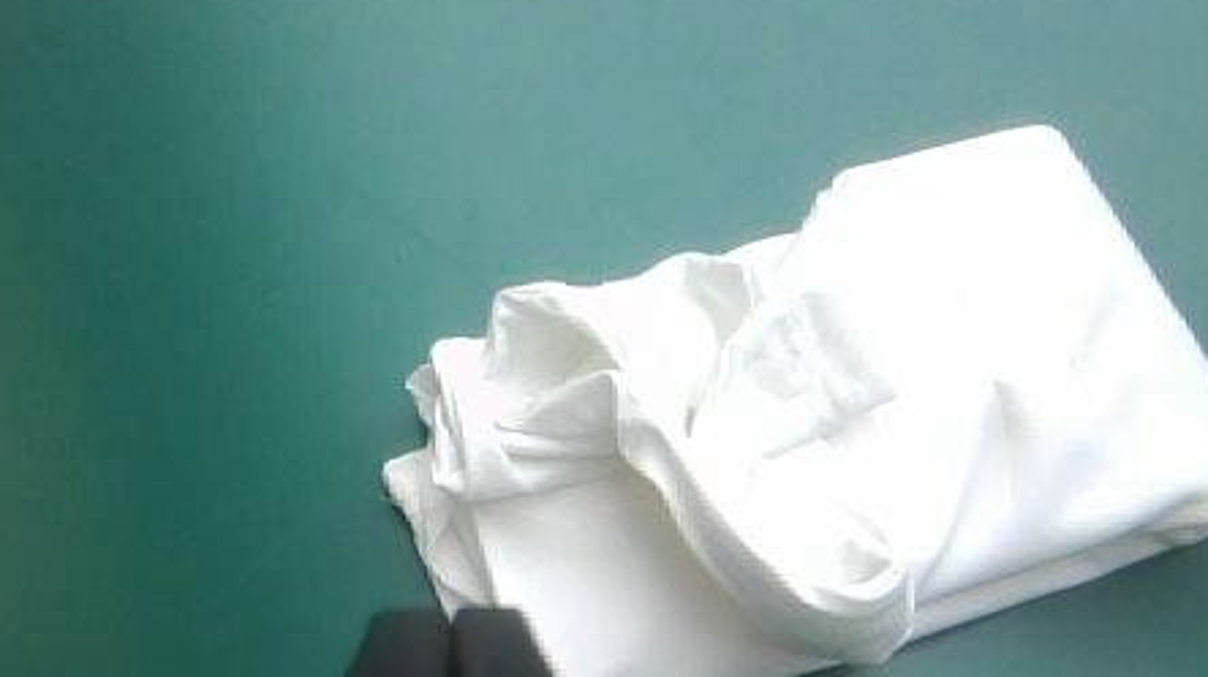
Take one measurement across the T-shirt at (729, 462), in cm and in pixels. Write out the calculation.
True size ≈ 27.0 cm
Endpoints: (424, 570), (1174, 307)
Size in pixels = √((1174 − 424)² + (570 − 307)²) = 795 px
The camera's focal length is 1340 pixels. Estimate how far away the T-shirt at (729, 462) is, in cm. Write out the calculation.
Depth = focal length × true size ÷ size in pixels = 1340 × 27.0 ÷ 795 = 45.5 cm
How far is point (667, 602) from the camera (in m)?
0.43
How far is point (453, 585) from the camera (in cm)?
45.5
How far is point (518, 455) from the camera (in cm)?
44.1
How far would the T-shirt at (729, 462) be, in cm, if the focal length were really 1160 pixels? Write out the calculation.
Depth = focal length × true size ÷ size in pixels = 1160 × 27.0 ÷ 795 = 39.4 cm
